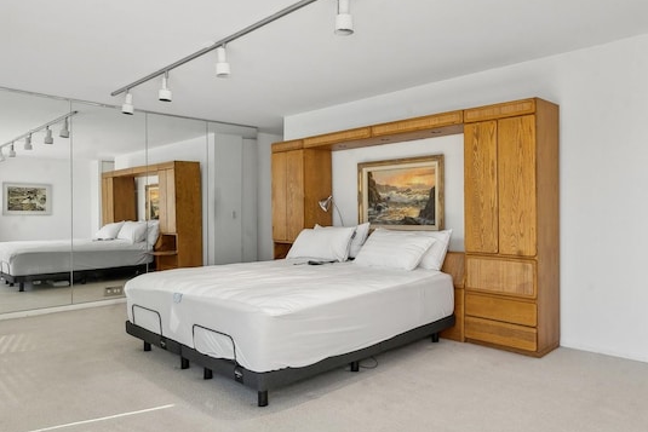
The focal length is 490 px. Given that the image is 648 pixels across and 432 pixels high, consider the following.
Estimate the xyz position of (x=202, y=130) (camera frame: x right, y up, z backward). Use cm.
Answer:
(-177, 126, -725)

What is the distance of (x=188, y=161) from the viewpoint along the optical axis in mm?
7090

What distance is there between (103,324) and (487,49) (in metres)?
4.54

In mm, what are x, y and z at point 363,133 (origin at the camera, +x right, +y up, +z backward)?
(416, 847, -4999)

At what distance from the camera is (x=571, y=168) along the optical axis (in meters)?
3.97

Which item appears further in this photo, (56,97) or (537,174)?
(56,97)

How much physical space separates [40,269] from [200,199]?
224 centimetres

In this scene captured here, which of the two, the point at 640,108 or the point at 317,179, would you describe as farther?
the point at 317,179

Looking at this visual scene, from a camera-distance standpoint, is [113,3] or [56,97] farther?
[56,97]

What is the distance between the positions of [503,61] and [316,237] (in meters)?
2.52

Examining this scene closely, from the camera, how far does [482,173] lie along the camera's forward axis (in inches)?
159

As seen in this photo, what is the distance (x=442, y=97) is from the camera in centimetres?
490

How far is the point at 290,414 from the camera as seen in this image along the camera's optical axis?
2797mm

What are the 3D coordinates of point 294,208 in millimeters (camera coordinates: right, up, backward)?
(-350, 88, -5960)

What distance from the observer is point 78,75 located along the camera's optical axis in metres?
4.84

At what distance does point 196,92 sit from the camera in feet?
18.1

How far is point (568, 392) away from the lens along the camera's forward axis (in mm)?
2994

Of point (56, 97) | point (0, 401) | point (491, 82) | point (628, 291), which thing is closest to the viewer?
point (0, 401)

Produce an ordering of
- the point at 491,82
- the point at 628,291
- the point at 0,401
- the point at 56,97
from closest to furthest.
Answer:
the point at 0,401
the point at 628,291
the point at 491,82
the point at 56,97

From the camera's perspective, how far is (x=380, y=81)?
4.98 m

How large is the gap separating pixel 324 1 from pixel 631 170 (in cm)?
263

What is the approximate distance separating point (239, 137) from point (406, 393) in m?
5.54

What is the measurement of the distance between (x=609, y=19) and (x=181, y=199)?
5.53 metres
